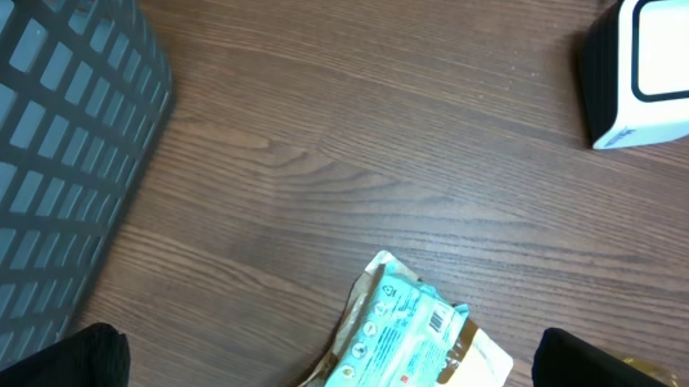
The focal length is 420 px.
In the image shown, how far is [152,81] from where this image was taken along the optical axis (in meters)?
0.331

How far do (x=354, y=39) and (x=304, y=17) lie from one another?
0.058 m

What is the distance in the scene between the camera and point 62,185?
26.5cm

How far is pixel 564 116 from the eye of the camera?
420mm

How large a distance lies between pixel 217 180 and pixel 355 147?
139 mm

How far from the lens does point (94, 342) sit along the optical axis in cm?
8.3

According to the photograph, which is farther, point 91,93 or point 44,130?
point 91,93

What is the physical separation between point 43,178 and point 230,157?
0.183m

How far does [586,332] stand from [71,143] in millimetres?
444

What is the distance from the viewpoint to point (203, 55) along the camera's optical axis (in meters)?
0.429

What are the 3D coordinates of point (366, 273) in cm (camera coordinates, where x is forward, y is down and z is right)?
(39.1, 7.5, 2.0)

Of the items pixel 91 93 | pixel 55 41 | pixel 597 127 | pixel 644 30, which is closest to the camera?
pixel 55 41

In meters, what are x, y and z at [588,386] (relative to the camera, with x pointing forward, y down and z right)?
(0.078, 0.035, 0.045)

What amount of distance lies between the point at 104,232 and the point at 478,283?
1.110 feet

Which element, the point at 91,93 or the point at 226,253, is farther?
the point at 226,253

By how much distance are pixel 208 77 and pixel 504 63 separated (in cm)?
30.1

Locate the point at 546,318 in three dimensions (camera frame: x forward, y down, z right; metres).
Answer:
(0.387, 0.114, 0.185)

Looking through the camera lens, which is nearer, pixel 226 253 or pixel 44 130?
pixel 44 130

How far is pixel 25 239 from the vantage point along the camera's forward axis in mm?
249

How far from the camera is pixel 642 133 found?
0.380 metres

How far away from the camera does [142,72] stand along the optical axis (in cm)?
31.1

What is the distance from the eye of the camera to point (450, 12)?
0.439m

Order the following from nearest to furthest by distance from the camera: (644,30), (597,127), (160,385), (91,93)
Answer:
(91,93)
(644,30)
(160,385)
(597,127)
